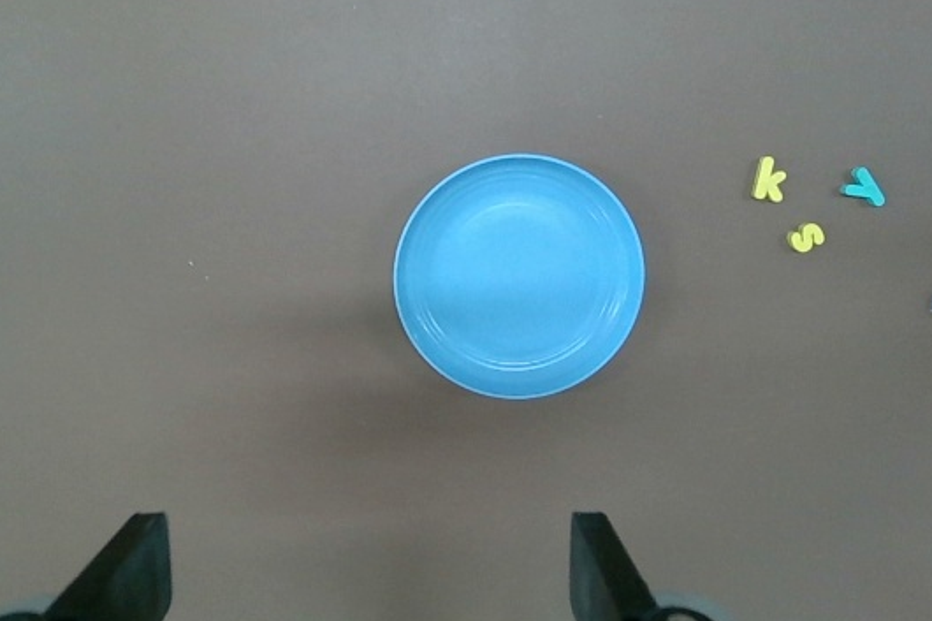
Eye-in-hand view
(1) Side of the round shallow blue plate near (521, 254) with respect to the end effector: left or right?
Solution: right
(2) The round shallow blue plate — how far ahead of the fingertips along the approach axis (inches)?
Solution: 15.5 inches
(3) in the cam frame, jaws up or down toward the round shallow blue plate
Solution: up
